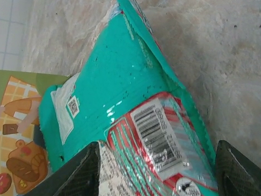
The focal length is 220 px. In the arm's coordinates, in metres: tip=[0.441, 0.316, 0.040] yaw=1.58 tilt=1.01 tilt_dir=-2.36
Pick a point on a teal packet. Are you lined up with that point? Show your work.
Teal packet: at (113, 84)
Spot straight below the gripper: (158, 152)
Gap right in the picture ≈ -0.029 m
Gap up in the picture ≈ 0.032 m
Picture right, in the arm's axes = (cos(yaw), sin(yaw)) = (cos(1.58), sin(1.58)) = (-0.009, 1.000)
Picture up, in the arm's axes = (-sin(yaw), cos(yaw)) = (-1.000, -0.009)
Move = gap right × picture right + gap up × picture up = -0.029 × (-0.009, 1.000) + 0.032 × (-1.000, -0.009) = (-0.032, -0.029) m
Target = tip + move = (0.441, 0.316) + (-0.032, -0.029) = (0.409, 0.287) m
Distance to move = √((-0.032)² + (-0.029)²) = 0.043 m
Lined up (within 0.02 m)? 0.043 ≥ 0.02, so no
